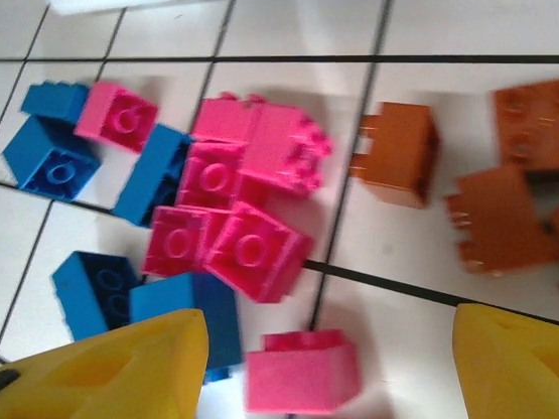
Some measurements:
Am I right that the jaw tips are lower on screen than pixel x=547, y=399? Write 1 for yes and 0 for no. 0
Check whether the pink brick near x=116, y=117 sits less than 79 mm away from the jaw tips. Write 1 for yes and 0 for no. 0
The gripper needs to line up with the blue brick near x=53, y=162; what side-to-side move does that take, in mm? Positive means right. -156
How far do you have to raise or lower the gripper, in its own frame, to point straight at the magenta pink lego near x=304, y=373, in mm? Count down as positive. +42
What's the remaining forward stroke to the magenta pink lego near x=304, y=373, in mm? 20
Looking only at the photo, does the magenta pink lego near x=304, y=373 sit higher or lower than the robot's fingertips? lower
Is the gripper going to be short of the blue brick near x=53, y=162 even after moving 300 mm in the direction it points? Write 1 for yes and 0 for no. 0
